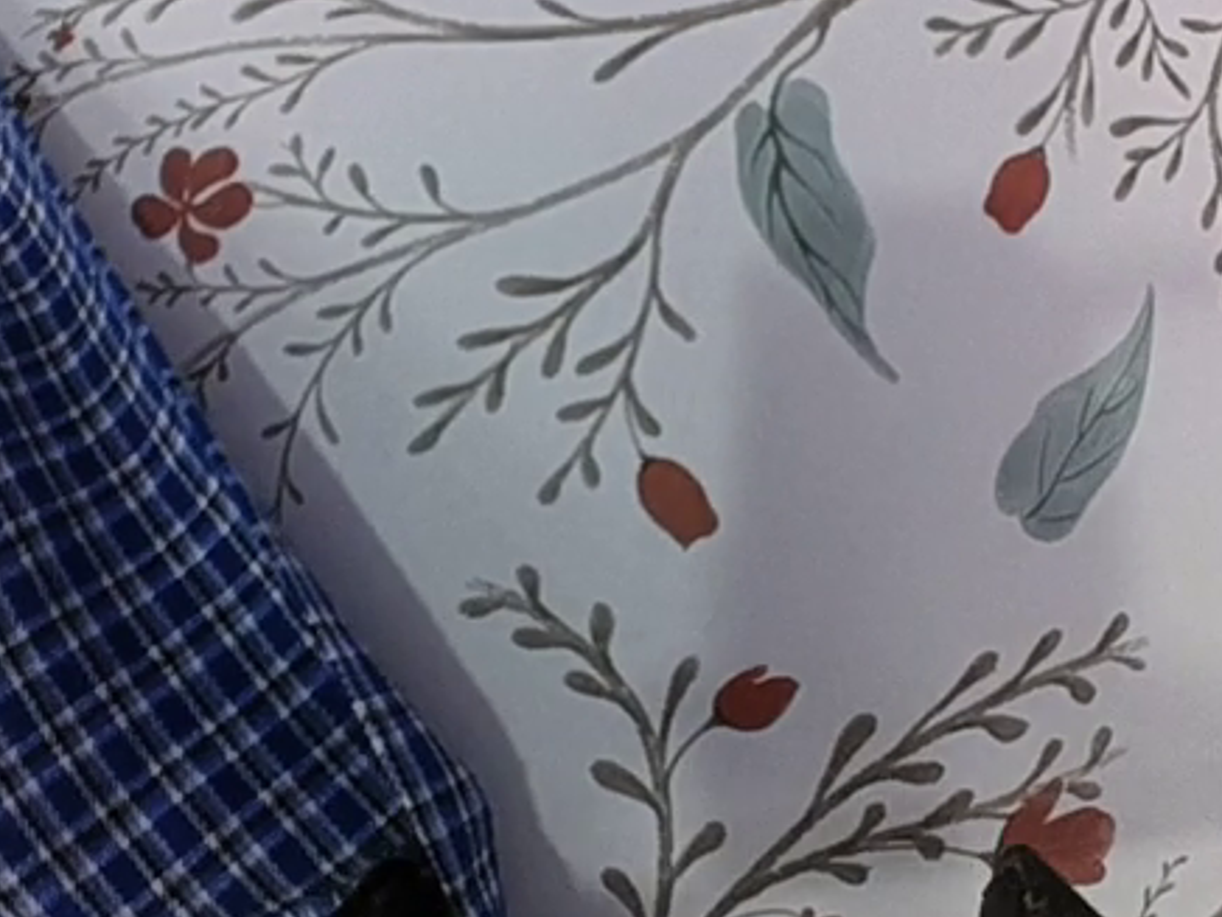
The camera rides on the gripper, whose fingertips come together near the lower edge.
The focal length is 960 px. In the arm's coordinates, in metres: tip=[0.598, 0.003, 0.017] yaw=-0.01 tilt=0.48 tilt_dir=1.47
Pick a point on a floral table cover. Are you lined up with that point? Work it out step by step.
Floral table cover: pixel (873, 284)
Going straight down, the gripper lands at: (703, 877)
Error right in the picture: about 0.019 m
Error up in the picture: about 0.065 m
Picture right, in the arm's axes = (cos(yaw), sin(yaw)) = (cos(-0.01), sin(-0.01)) = (1.000, -0.010)
Picture up, in the arm's axes = (-sin(yaw), cos(yaw)) = (0.010, 1.000)
Move = error right * picture right + error up * picture up = 0.019 * (1.000, -0.010) + 0.065 * (0.010, 1.000) = (0.020, 0.065) m
Target = tip + move = (0.598, 0.003) + (0.020, 0.065) = (0.618, 0.068) m
Distance to move = sqrt(0.020^2 + 0.065^2) = 0.068 m
Lined up (within 0.02 m)? 0.068 >= 0.02, so no
